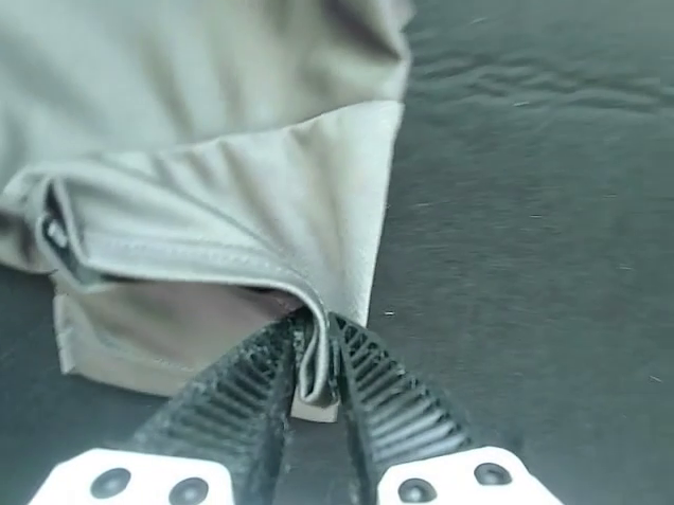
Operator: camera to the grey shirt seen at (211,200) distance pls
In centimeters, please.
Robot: Roughly 16.7 cm.
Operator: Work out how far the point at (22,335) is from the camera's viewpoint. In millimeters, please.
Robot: Somewhere near 201 mm.
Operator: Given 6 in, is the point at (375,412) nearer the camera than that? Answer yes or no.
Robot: yes
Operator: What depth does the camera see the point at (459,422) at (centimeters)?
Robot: 8.1 cm or so.
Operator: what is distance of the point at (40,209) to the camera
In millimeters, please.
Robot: The depth is 156 mm.
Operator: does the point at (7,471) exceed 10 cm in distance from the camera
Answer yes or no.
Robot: yes
